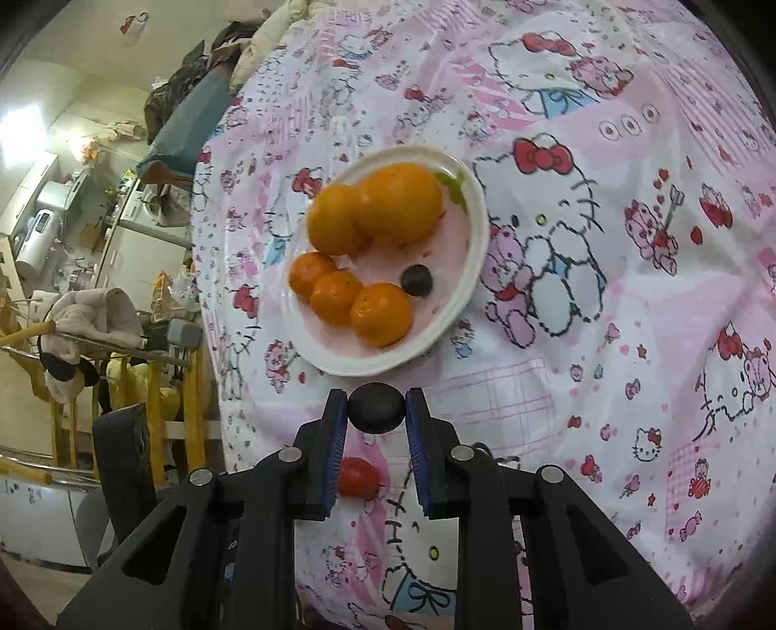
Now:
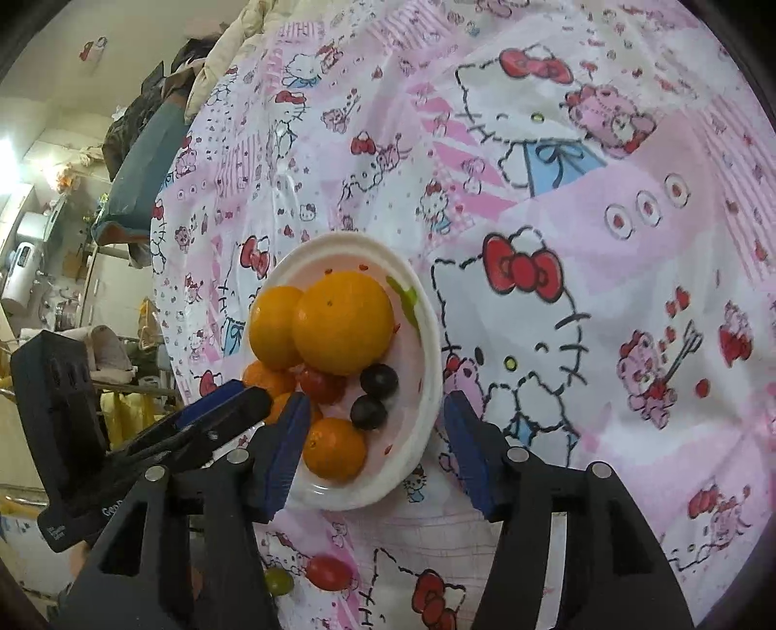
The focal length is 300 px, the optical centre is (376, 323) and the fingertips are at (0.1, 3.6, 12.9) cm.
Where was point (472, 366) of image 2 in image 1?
[510, 229]
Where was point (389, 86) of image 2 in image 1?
[434, 57]
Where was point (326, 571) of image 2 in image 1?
[354, 470]
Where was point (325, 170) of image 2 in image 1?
[380, 112]
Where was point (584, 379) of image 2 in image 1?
[600, 226]
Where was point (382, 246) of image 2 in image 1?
[434, 150]
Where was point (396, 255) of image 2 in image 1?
[445, 154]
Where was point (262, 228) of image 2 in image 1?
[315, 161]
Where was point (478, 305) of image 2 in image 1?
[511, 186]
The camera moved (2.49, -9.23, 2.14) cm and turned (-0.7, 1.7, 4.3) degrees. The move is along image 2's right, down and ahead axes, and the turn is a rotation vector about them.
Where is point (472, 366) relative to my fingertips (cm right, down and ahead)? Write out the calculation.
Same point in image 1: (510, 229)
Lens distortion: too large to triangulate
Estimated depth ≈ 15.3 cm
Right of the camera ≈ 5.1 cm
Down from the camera ≈ 2.3 cm
From the fingertips = (right, down, depth) - fingertips = (5.1, 2.3, 15.3) - (0.1, 3.6, 12.9) = (5.0, -1.3, 2.4) cm
Is that point where the fingertips would close? no
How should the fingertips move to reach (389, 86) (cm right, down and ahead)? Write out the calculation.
Same point in image 1: (434, 57)
Lens distortion: too large to triangulate
Estimated depth ≈ 20.8 cm
Right of the camera ≈ 1.1 cm
Down from the camera ≈ -21.3 cm
From the fingertips = (right, down, depth) - fingertips = (1.1, -21.3, 20.8) - (0.1, 3.6, 12.9) = (1.0, -24.9, 7.9) cm
Is that point where the fingertips would close? no
